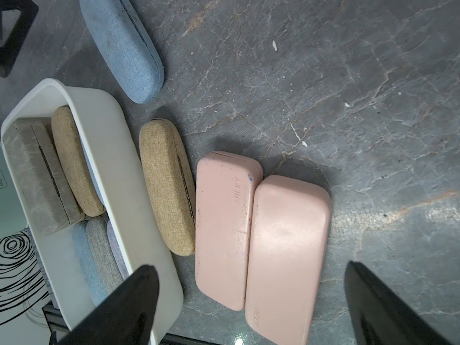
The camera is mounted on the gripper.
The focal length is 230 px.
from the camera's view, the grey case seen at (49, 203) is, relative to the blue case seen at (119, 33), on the left.
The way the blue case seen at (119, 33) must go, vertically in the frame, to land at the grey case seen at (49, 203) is down.
